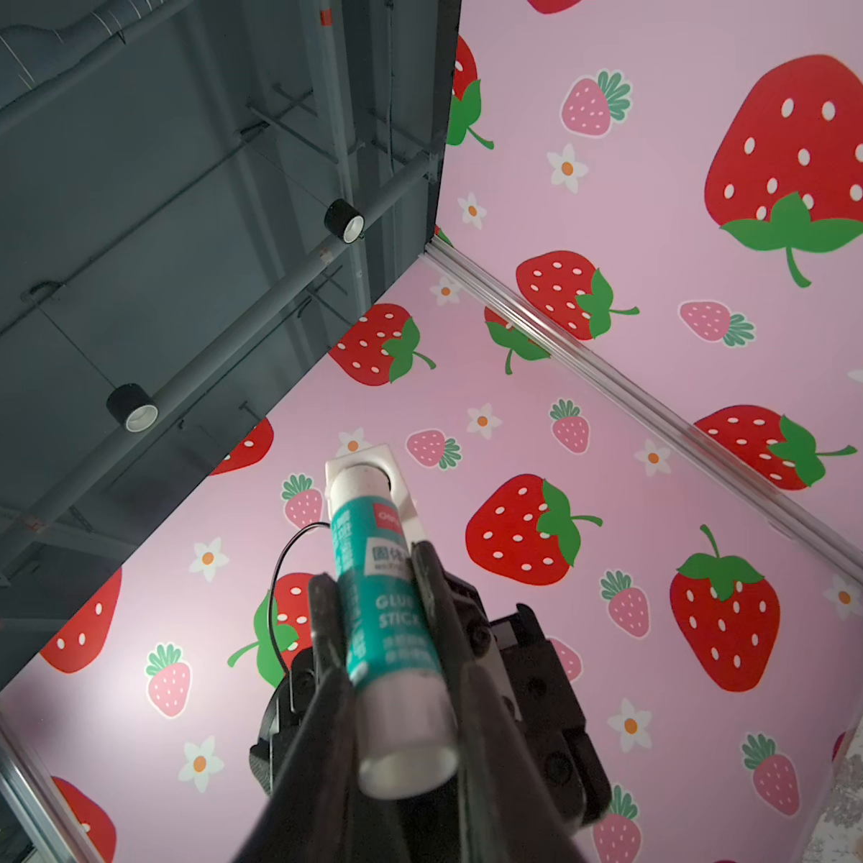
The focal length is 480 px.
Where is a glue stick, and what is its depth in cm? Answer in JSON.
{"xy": [405, 717], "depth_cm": 8.7}
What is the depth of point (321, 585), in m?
0.112
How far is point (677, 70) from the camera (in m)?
0.487
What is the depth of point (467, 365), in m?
0.887
